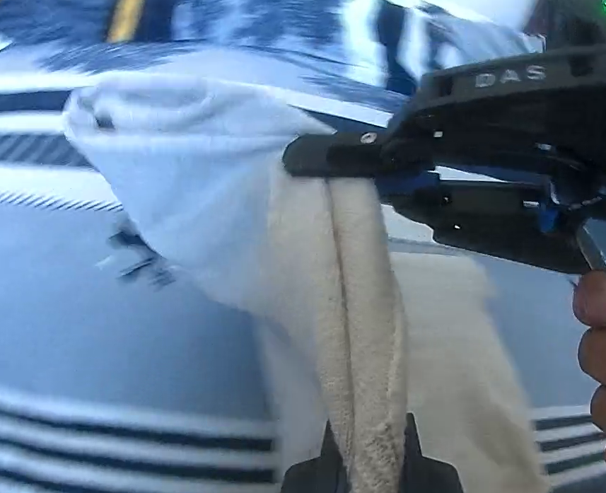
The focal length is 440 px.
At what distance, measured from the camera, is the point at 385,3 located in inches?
39.27

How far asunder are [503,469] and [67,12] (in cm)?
121.1

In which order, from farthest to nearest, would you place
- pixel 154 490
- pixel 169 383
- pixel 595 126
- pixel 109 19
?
1. pixel 109 19
2. pixel 169 383
3. pixel 154 490
4. pixel 595 126

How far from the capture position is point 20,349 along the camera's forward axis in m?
0.316

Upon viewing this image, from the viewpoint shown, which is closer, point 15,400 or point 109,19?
point 15,400

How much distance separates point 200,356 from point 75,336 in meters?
0.117

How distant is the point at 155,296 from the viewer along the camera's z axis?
394 millimetres

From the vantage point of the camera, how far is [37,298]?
0.358 metres

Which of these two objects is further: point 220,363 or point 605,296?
point 220,363

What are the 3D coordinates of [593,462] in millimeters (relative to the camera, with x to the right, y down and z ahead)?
(327, 239, 367)

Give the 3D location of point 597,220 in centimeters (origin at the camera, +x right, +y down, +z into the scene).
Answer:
(9.3, -1.2, 11.6)

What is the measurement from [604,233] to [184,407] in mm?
314

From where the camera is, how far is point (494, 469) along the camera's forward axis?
0.339 meters

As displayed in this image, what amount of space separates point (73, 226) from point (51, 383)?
0.635 feet

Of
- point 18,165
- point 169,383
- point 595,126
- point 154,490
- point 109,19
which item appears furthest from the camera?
point 109,19

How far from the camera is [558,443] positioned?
1.238 ft

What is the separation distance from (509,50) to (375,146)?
95.8 cm

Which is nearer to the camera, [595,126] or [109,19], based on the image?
[595,126]

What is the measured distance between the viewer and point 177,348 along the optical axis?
0.362 m

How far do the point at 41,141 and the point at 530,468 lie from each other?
75.9 centimetres

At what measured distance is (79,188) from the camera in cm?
48.9

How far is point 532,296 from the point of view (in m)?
0.554

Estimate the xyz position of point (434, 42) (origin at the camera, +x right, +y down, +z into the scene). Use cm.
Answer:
(29.9, -51.3, 95.5)
